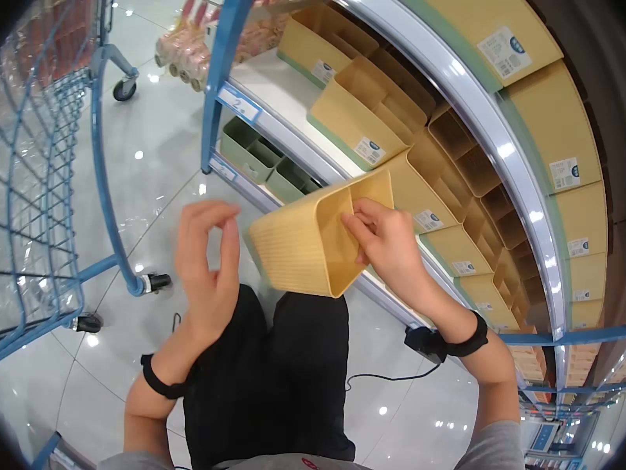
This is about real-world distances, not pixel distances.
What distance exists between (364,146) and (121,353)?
0.82 m

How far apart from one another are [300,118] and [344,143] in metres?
0.09

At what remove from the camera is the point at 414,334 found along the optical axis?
26.6 cm

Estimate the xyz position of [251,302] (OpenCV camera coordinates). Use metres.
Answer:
(-0.148, 0.161, 0.552)

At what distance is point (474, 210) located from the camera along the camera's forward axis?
40.9cm

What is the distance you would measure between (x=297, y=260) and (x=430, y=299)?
13.4cm

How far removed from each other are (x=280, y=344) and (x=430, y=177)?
43.2cm

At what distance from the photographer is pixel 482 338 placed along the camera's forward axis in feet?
0.67

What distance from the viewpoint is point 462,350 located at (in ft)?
0.72

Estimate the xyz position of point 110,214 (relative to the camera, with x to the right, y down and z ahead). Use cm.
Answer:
(-40.6, -4.1, 35.3)

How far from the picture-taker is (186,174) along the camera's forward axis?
0.68 meters

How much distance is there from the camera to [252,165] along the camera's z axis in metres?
0.56

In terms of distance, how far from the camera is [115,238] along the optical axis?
369 millimetres

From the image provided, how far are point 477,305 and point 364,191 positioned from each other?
0.48 metres

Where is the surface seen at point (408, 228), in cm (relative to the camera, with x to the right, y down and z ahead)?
(9.2, -0.7, 22.0)

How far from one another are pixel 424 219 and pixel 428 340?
0.23m

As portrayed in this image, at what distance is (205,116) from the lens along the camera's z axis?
0.43 meters

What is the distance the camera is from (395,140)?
0.33m
